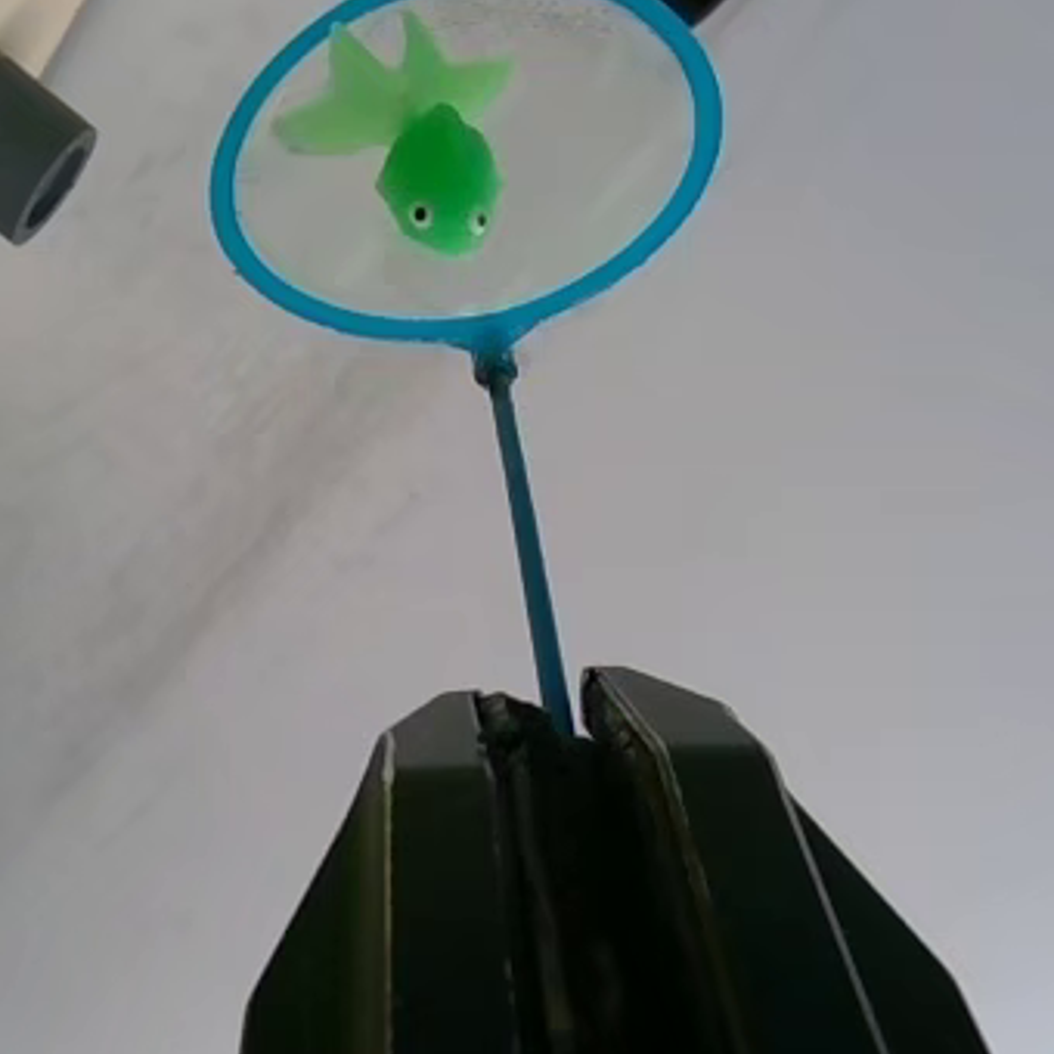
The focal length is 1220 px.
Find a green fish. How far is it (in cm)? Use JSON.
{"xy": [432, 165], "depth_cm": 18.1}
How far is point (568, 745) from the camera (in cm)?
8.6
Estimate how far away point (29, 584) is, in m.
0.82
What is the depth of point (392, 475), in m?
0.74
